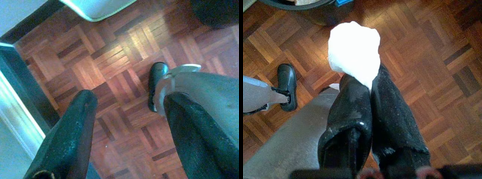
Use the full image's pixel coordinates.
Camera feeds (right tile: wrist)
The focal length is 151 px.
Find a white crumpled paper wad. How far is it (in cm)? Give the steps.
Position in the image: (353, 50)
Endpoints: (327, 44), (380, 63)
Span in the image = √((380 - 327)² + (63 - 44)²) = 56 px
Physical span ≈ 2.6 cm
Distance = focal length · physical span / span in the image = 151 · 2.6 / 56 = 7.0 cm
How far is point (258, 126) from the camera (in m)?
0.709
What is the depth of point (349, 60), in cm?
6.5
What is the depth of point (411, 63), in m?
0.666
